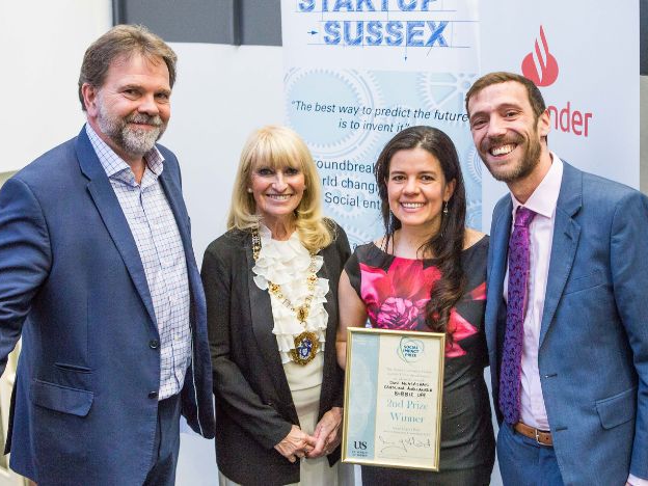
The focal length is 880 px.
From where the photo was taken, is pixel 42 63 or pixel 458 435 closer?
pixel 458 435

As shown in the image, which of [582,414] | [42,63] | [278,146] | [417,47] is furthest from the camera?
[42,63]

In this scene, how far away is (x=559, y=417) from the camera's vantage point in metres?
2.55

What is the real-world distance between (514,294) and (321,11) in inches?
67.8

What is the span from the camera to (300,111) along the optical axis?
3915 millimetres

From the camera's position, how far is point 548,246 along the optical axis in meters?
2.59

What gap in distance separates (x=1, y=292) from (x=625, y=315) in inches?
68.2

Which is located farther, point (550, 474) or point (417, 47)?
point (417, 47)

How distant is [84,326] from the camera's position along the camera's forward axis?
2.65 meters

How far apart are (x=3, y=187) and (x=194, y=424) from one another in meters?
1.08

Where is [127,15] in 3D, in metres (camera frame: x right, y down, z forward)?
(-1.08, -1.25, 4.83)

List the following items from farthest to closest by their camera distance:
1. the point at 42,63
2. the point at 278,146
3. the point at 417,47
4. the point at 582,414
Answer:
the point at 42,63 > the point at 417,47 > the point at 278,146 > the point at 582,414

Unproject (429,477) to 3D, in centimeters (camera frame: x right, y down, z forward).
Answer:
(34, 75, 284)

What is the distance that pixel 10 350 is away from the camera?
2.52 meters

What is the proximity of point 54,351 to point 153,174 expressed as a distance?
0.63 meters

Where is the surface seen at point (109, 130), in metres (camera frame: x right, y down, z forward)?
(-0.66, -0.35, 2.72)

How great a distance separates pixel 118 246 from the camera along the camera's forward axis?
2654mm

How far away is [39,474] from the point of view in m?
2.82

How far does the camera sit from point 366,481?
118 inches

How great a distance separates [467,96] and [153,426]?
1.44 m

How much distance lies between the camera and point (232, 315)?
10.0 feet

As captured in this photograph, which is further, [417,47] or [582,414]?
[417,47]

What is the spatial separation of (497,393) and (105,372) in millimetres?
1232
